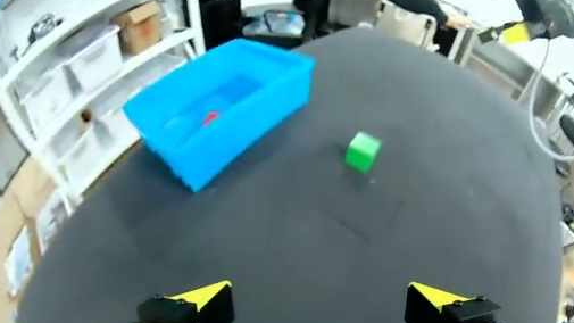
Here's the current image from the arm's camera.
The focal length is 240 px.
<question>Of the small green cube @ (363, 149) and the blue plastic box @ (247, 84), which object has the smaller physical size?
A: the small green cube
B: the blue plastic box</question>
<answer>A</answer>
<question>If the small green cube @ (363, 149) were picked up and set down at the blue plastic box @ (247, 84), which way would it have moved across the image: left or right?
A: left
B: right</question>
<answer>A</answer>
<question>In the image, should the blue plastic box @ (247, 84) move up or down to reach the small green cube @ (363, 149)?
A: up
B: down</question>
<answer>B</answer>
